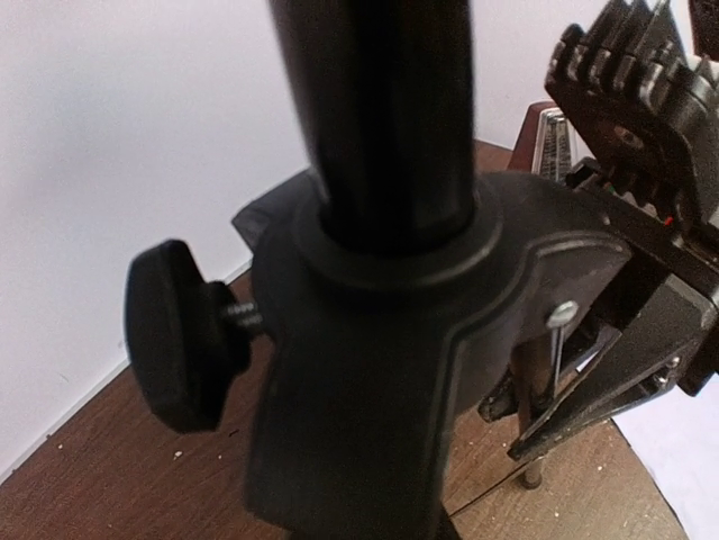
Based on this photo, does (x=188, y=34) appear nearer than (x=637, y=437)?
No

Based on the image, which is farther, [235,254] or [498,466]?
[235,254]

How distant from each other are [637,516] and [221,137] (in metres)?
0.64

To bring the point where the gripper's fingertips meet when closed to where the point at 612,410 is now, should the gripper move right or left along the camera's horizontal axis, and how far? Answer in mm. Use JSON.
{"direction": "right", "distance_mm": 89}

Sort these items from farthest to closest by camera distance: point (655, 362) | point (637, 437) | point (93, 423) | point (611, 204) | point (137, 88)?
point (93, 423), point (137, 88), point (637, 437), point (611, 204), point (655, 362)

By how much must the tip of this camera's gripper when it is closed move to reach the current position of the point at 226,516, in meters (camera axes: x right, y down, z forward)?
(-0.140, 0.177, 0.209)

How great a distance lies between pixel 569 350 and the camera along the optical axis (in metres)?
0.12

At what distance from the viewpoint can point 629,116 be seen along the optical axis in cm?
5.4

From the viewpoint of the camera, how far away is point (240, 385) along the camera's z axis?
411 mm

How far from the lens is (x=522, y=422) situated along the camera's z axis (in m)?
0.12

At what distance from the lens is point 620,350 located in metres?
0.10

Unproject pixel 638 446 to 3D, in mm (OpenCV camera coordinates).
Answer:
(262, 160, 280)

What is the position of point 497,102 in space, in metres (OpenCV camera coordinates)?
(0.270, -0.375, 0.707)

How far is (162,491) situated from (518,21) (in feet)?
2.94

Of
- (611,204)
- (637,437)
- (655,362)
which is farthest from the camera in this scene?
(637,437)

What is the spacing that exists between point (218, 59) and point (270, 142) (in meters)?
0.15

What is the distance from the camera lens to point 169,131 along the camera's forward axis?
0.40m

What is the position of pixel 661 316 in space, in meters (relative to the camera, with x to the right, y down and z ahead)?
(0.088, 0.011, 0.090)

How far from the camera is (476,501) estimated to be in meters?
0.29

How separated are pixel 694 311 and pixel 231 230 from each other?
547 millimetres

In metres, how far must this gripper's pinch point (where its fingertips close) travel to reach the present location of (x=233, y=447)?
0.32

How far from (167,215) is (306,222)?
46.9 cm

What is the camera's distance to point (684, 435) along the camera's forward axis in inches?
10.61

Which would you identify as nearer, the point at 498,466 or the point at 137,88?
the point at 498,466

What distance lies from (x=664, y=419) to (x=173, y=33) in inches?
27.52

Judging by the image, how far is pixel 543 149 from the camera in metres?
0.37

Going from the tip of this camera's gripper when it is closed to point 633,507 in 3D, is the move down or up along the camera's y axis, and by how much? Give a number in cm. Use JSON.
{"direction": "down", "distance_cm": 15.3}
